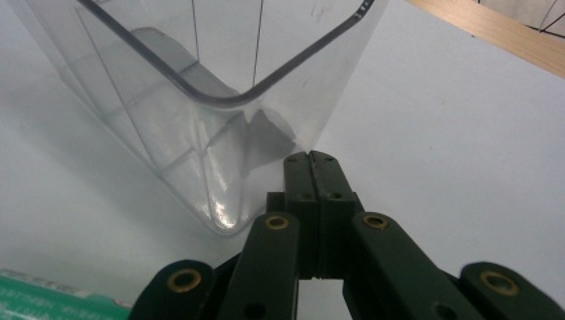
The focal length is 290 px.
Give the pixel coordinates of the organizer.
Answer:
(200, 100)

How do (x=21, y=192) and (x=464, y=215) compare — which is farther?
(x=464, y=215)

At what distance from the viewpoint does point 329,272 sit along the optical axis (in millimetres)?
76

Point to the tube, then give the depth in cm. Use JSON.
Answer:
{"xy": [53, 294], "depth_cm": 8.4}

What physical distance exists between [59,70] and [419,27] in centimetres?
23.3

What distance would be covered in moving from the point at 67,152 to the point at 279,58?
0.423 ft

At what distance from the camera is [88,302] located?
0.085m

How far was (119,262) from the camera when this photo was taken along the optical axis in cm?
11.0

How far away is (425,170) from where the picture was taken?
0.153 m

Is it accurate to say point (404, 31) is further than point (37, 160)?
Yes

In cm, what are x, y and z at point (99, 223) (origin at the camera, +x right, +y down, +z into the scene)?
(-7.3, 2.6, 11.5)

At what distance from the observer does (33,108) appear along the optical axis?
0.135 m

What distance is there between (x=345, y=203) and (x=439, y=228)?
8.7 cm

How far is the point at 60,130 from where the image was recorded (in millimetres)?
132

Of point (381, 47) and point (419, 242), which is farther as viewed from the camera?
point (381, 47)

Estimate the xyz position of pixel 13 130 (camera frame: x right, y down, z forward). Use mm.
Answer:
(-120, -13, 129)

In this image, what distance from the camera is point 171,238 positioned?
117 millimetres

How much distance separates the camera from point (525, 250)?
139 millimetres

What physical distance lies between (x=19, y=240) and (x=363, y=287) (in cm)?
12.5
